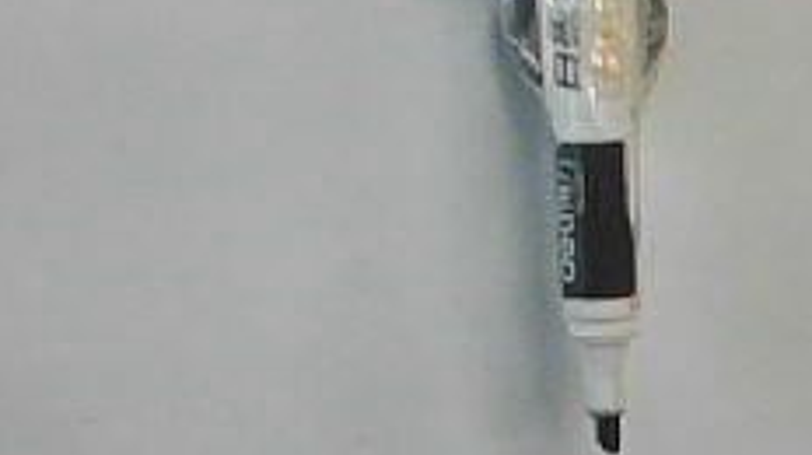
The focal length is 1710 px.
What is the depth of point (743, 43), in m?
0.323
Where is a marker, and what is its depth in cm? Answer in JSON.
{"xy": [582, 1], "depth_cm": 29.8}
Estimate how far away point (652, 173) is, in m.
0.329
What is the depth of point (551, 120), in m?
0.306
